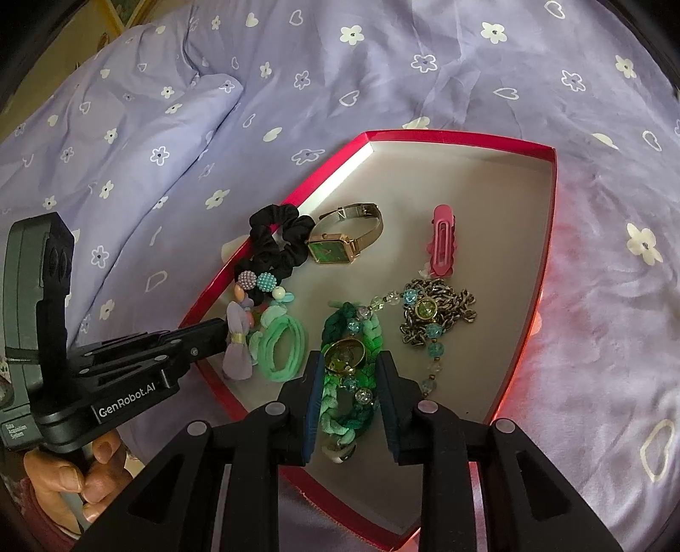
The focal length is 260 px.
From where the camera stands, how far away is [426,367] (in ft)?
0.406

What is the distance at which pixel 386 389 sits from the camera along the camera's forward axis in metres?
0.092

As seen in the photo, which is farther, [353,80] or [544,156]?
[353,80]

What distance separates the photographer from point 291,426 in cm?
7.4

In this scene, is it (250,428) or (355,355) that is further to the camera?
(355,355)

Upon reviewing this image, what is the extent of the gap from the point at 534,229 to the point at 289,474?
203 mm

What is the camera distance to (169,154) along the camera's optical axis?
0.413 m

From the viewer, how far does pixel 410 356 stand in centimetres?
13.0

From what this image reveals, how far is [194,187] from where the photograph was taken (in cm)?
39.4

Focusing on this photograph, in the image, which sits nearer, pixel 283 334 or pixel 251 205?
pixel 283 334

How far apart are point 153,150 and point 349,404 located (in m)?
0.606

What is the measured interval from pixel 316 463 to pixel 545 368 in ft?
0.406

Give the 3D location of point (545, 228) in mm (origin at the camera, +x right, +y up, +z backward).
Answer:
(135, 43, -136)

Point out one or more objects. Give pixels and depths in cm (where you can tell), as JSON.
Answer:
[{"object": "gold ring", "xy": [345, 354]}, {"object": "green braided bracelet", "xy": [340, 407]}, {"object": "black scrunchie", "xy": [276, 237], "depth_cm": 20.8}, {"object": "green-faced watch", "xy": [334, 250], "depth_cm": 18.6}, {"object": "chain necklace", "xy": [438, 314]}, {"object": "red-rimmed tray", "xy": [548, 221]}]

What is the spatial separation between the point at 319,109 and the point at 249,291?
361 millimetres

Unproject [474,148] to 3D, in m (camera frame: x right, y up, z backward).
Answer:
(0.123, 0.137, -0.201)

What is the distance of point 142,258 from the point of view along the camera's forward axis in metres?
0.324

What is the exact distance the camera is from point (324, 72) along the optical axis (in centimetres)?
35.1
